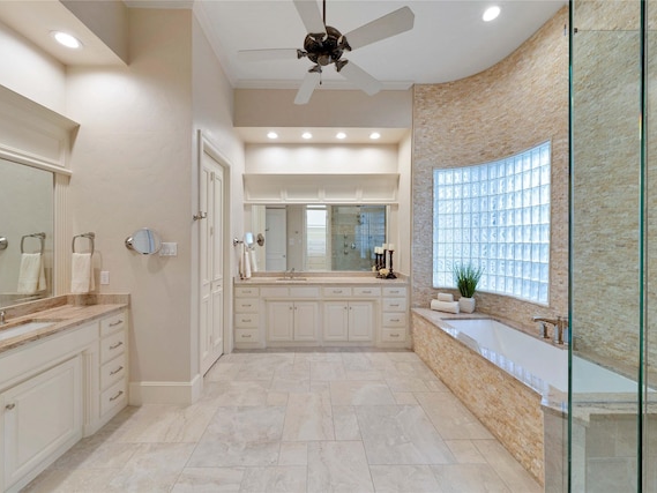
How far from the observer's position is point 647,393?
4.53 feet

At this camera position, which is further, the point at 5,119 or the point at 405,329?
the point at 405,329

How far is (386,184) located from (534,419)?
3.49m

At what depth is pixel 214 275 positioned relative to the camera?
3372 mm

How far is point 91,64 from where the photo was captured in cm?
243

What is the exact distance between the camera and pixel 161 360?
2519 mm

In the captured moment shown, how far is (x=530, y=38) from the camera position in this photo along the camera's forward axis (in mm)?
3123

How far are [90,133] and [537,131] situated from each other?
4095 mm

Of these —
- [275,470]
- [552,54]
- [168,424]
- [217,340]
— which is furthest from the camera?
[217,340]

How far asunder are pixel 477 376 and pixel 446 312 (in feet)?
4.38

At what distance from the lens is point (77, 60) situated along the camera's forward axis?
7.80 feet

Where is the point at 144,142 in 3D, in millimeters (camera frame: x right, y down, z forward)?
(-1564, -882, 2495)

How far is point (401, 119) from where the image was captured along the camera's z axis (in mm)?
4016

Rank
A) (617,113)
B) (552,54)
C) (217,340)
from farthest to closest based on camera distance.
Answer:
(217,340) > (552,54) > (617,113)

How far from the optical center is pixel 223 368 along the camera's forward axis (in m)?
3.29

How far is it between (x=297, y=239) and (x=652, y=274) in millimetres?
3662

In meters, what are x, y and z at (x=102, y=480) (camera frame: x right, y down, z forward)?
(-1.31, 1.35, 1.68)

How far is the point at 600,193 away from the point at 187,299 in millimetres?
2751

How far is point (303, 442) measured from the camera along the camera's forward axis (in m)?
2.07

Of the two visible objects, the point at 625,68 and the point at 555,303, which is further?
the point at 555,303

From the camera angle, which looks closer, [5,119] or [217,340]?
[5,119]

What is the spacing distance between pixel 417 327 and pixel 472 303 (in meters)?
0.71

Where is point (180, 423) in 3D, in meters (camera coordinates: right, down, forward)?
(-1.13, 1.35, 2.26)
